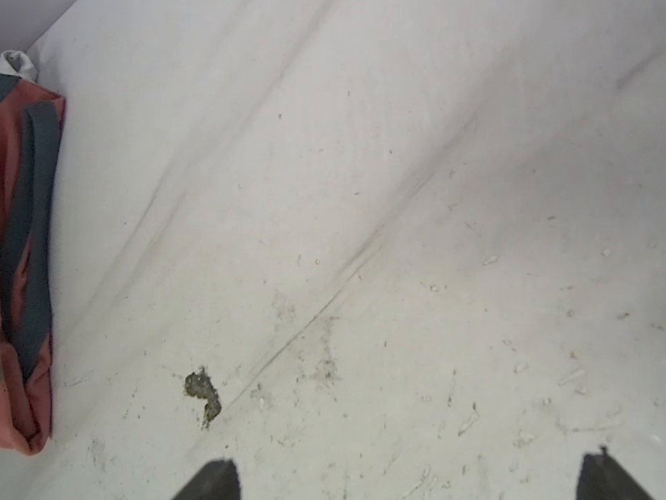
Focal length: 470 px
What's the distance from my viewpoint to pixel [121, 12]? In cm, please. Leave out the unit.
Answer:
34.6
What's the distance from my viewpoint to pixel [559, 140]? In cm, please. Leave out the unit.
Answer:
13.4
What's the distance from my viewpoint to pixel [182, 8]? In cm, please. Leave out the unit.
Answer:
28.9
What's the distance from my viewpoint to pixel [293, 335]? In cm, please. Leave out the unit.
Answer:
21.2
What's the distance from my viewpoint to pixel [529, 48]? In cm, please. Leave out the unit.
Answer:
14.1
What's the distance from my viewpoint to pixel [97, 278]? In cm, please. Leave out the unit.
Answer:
34.6
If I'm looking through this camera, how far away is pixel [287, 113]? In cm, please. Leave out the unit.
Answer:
22.1
